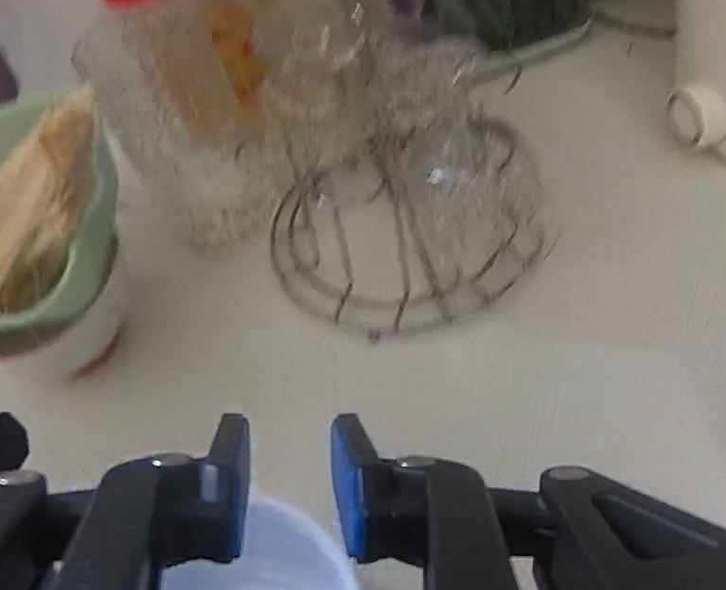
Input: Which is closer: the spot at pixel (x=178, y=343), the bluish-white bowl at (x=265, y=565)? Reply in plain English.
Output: Should be the bluish-white bowl at (x=265, y=565).
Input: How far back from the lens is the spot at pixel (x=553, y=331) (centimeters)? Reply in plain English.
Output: Roughly 36.0 cm from the viewpoint.
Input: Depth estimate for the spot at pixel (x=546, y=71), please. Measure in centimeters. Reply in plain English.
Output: Estimated at 49.2 cm.
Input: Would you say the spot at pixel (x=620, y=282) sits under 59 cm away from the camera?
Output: Yes.
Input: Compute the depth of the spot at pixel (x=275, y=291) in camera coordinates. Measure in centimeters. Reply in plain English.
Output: Estimated at 41.8 cm.
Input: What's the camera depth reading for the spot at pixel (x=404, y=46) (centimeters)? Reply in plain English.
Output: Depth: 38.6 cm.
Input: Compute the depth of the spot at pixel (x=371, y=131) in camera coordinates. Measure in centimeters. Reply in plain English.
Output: Looks like 41.7 cm.
